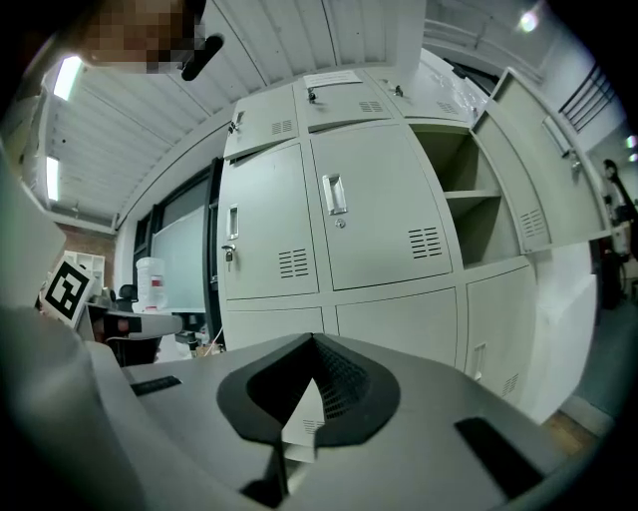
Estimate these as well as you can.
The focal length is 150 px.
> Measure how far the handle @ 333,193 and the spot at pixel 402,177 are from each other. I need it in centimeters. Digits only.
16.9
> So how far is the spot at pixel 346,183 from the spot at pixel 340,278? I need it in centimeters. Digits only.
22.2
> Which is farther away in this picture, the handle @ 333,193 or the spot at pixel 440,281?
handle @ 333,193
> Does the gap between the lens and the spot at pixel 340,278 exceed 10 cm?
yes
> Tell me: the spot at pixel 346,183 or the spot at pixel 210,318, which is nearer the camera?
spot at pixel 346,183
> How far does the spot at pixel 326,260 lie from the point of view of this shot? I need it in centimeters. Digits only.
31.8
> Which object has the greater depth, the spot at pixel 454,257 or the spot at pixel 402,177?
spot at pixel 402,177
